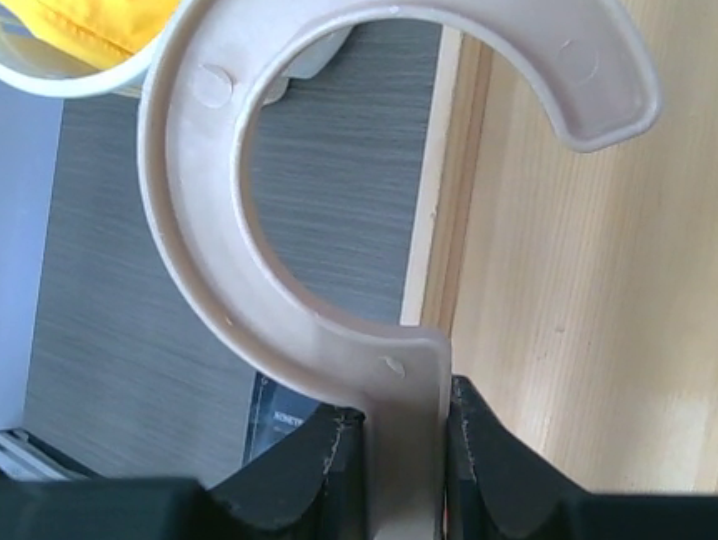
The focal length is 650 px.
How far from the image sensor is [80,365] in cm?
75.1

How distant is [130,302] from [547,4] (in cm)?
66.4

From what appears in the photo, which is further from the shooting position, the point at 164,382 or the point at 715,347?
the point at 164,382

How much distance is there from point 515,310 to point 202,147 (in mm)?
368

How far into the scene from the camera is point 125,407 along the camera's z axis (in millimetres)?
701

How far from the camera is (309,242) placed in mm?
562

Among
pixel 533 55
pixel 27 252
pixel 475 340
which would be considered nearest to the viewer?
pixel 533 55

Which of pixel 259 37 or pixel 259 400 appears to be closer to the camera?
pixel 259 37

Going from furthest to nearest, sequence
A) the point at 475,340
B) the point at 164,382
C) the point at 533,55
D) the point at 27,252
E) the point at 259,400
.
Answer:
the point at 27,252, the point at 164,382, the point at 259,400, the point at 475,340, the point at 533,55

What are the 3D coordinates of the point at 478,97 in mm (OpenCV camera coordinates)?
(84, -120, 456)

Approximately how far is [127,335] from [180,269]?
635 mm

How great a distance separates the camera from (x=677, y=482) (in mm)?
377

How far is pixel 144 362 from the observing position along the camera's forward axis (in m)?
0.685

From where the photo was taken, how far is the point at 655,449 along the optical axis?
15.15 inches

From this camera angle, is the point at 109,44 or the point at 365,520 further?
the point at 109,44

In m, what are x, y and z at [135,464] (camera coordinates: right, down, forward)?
(-0.230, 0.202, 0.688)

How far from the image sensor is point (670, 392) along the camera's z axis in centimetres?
38.2

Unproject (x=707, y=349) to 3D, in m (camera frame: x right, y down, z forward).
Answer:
(0.209, 0.047, 0.371)

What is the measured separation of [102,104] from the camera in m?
0.744

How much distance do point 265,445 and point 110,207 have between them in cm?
33.7

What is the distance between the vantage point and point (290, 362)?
11.2cm

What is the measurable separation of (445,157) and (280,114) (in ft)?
0.682

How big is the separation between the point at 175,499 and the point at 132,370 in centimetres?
70.3
